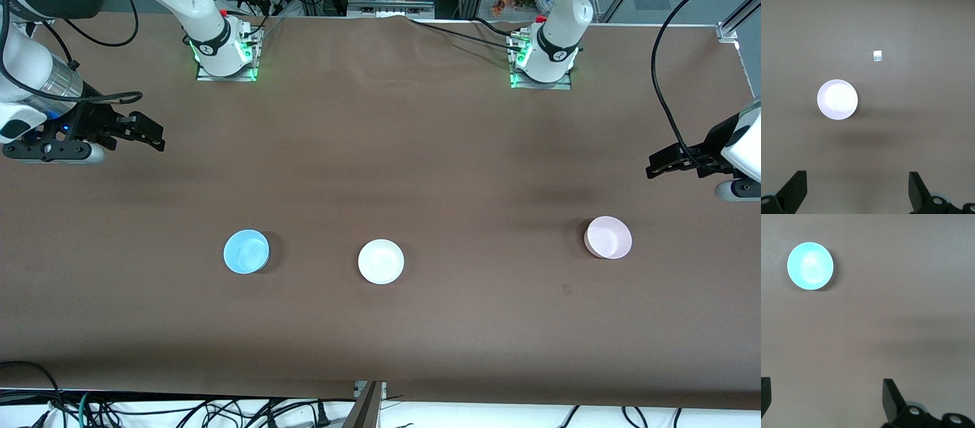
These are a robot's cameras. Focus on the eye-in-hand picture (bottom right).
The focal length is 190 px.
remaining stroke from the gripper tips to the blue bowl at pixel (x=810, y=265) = 38 cm
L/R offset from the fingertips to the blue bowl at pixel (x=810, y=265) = left 7 cm
